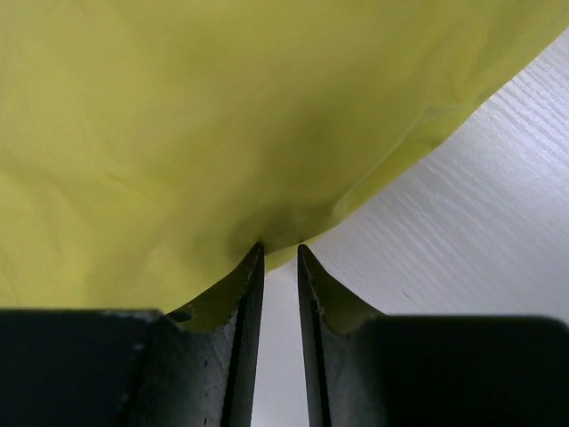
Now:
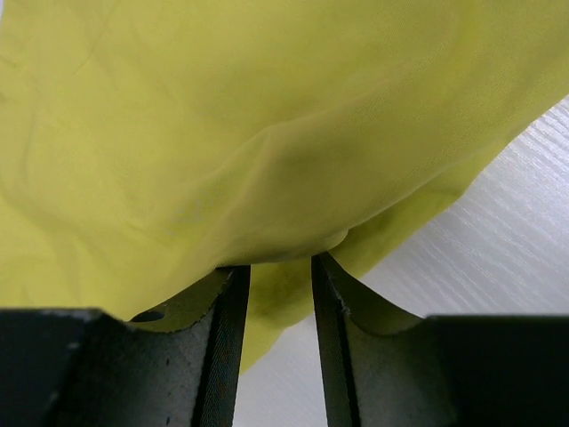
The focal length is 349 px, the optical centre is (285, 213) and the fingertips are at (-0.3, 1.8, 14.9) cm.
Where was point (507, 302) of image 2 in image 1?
[465, 243]
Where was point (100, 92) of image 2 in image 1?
[76, 38]
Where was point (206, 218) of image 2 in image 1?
[190, 168]
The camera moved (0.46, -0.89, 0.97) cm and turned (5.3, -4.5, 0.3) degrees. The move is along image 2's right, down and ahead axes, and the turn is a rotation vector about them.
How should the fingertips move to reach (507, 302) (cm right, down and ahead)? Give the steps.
Match in image 1: (465, 243)
Lens distortion: small
Without the rotation = (465, 243) rotated by (-5.3, 4.5, -0.3) degrees = (504, 277)
Disparity in y = 277 - 302 = -25 px
Pixels from centre = 277 - 213 = 64 px
Depth = (focal length · move down - pixels from centre · move ahead) / disparity = (349 · (-0.89) - 64 · 0.97) / (-25) = (-310.61 - 62.08) / (-25) = -372.69 / (-25) = 14.9 cm
Right of the camera ≈ 9.6 cm
Down from the camera ≈ 3.9 cm
Offset = (right, down, depth) - fingertips = (9.6, 3.9, 14.9) - (-0.3, 1.8, 14.9) = (9.9, 2.1, 0.0) cm
Would the fingertips close on that exact spot? no
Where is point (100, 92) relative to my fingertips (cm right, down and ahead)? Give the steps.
Match in image 1: (76, 38)
Lens distortion: small
Without the rotation = (76, 38) rotated by (-5.3, 4.5, -0.3) degrees = (118, 84)
Disparity in x = 118 - 100 = 18 px
Pixels from centre = 118 - 285 = -167 px
Depth = (focal length · move right - pixels from centre · move ahead) / disparity = (349 · 0.46 - (-167) · 0.97) / 18 = (160.54 - (-161.99)) / 18 = 322.53 / 18 = 17.9 cm
Right of the camera = (x - centre x) · depth / focal length = (100 - 285) · 17.9 / 349 = -9.5 cm
Down from the camera = (y - centre y) · depth / focal length = (92 - 213) · 17.9 / 349 = -6.2 cm
Offset = (right, down, depth) - fingertips = (-9.5, -6.2, 17.9) - (-0.3, 1.8, 14.9) = (-9.2, -8.0, 3.0) cm
Would the fingertips close on that exact spot? no
